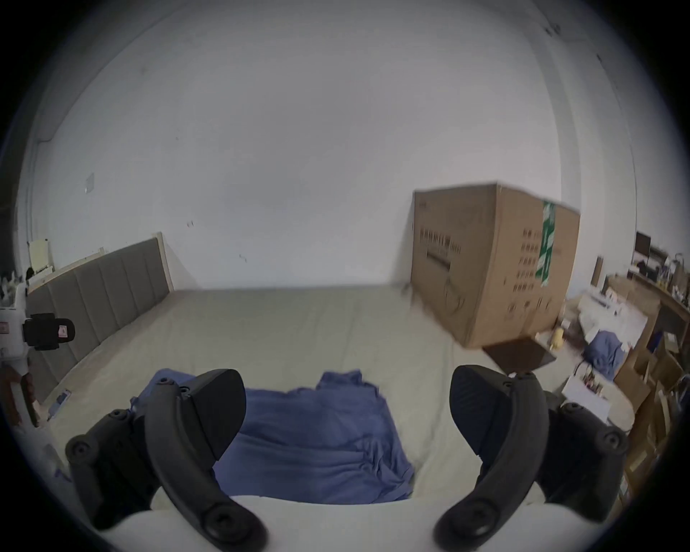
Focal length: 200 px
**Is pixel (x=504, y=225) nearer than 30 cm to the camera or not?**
nope

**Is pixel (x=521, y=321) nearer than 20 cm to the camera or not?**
nope

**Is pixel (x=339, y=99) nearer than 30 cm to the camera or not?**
nope

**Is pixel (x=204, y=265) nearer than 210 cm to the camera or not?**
yep

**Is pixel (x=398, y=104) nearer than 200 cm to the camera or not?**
yep

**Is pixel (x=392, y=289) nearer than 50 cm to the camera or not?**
nope

